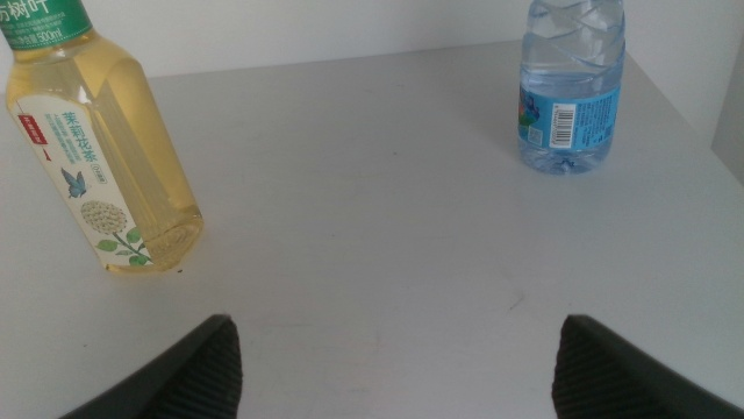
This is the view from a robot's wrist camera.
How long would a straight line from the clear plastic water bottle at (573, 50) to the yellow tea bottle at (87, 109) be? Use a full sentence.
The estimated distance from the yellow tea bottle at (87, 109) to the clear plastic water bottle at (573, 50) is 0.280 meters.
